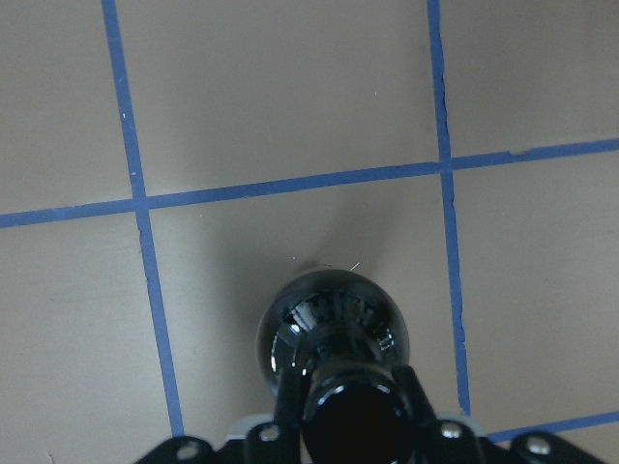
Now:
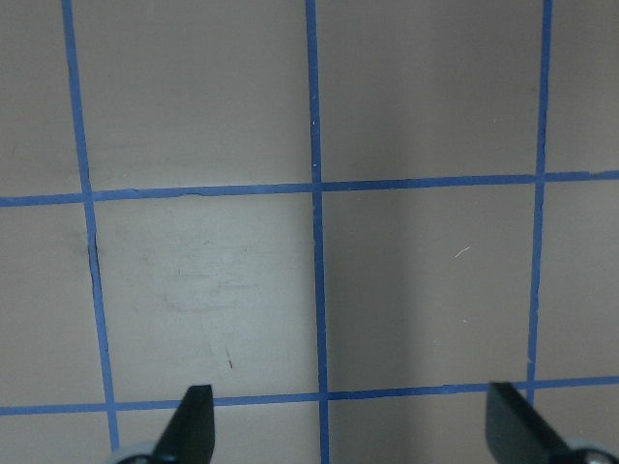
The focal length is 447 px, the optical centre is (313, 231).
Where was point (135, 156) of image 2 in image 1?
out of view
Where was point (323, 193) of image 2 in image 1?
[150, 211]
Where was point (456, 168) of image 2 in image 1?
[329, 162]
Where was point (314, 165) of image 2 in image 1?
[133, 174]
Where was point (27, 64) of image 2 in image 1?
out of view
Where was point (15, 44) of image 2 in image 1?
out of view
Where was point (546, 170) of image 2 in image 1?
[454, 155]
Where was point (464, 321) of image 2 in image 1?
hidden
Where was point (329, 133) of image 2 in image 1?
[148, 129]
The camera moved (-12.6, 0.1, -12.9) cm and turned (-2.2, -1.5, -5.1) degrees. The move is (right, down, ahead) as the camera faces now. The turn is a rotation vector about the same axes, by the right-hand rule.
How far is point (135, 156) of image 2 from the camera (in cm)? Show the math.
Same point in image 1: out of view, so can't triangulate
Depth ~ 46.6 cm
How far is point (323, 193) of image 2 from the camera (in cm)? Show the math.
Same point in image 1: (150, 211)
Lens distortion: small
Corrected for the turn = (150, 211) rotated by (2.2, 1.5, 5.1) degrees = (166, 180)
Disparity in x = 166 - 323 = -157 px
Pixels from centre = 166 - 313 = -147 px
Depth = (focal length * move right - pixels from centre * move ahead) / disparity = (447 * (-12.6) - (-147) * (-12.9)) / (-157) = (-5632.2 - 1896.3) / (-157) = -7528.5 / (-157) = 48.0 cm
